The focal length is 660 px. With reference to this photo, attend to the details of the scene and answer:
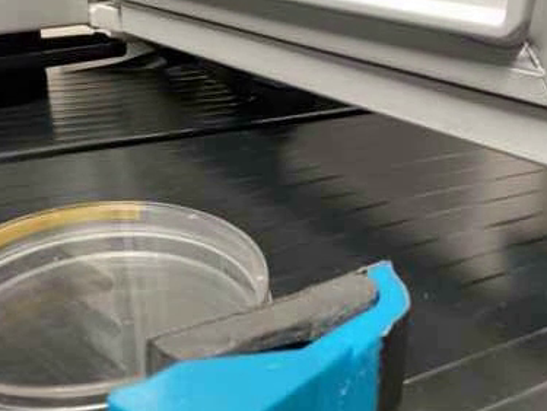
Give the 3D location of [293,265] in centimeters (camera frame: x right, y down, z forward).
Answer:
(0.7, 2.2, 23.8)

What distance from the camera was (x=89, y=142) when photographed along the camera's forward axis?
34.8 cm

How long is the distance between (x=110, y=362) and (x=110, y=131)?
0.21 m

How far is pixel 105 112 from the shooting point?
39.3 centimetres

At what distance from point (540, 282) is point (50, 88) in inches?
13.21

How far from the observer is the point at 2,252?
21.1 cm

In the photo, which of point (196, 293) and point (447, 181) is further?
point (447, 181)

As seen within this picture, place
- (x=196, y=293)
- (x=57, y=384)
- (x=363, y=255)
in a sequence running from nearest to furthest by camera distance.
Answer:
(x=57, y=384) → (x=196, y=293) → (x=363, y=255)

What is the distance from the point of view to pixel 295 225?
0.27 meters

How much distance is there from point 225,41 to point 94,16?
140 millimetres

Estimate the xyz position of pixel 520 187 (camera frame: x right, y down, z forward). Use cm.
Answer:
(11.6, -0.9, 30.6)

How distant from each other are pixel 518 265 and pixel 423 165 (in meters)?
0.10

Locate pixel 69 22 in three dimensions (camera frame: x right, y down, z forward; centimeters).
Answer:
(-13.3, -12.0, 43.5)

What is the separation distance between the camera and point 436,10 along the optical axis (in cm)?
23.6

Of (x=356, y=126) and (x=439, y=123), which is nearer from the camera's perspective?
(x=439, y=123)

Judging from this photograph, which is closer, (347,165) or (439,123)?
(439,123)

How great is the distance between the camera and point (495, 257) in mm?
247

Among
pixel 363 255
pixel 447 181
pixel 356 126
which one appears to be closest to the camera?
pixel 363 255

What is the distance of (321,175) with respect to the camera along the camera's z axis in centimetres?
31.5

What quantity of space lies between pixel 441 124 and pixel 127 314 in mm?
139

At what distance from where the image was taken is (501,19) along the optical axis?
0.22 metres

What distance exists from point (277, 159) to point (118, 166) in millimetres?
78

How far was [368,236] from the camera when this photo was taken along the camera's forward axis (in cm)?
25.9
